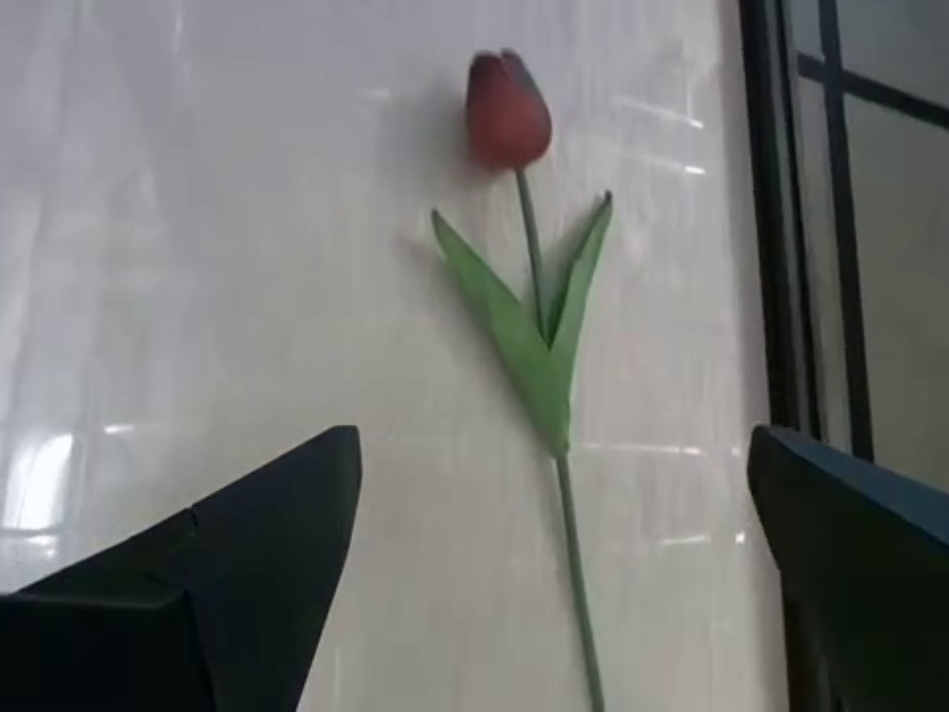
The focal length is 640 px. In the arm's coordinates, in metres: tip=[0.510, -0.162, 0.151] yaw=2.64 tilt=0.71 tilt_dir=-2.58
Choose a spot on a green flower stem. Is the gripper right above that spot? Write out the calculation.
Green flower stem: at (524, 190)
Going straight down, the gripper lands at: (389, 485)
Offset right in the image ~ 0.050 m
Offset up in the image ~ 0.125 m
Image right, in the arm's axes = (cos(yaw), sin(yaw)) = (cos(2.64), sin(2.64)) = (-0.877, 0.481)
Image up, in the arm's axes = (-sin(yaw), cos(yaw)) = (-0.481, -0.877)
Move = offset right * image right + offset up * image up = 0.050 * (-0.877, 0.481) + 0.125 * (-0.481, -0.877) = (-0.104, -0.086) m
New position = tip + move = (0.510, -0.162) + (-0.104, -0.086) = (0.406, -0.248) m
Distance to move = sqrt((-0.104)**2 + (-0.086)**2) = 0.135 m
Lined up (within 0.02 m)? 0.135 >= 0.02, so no
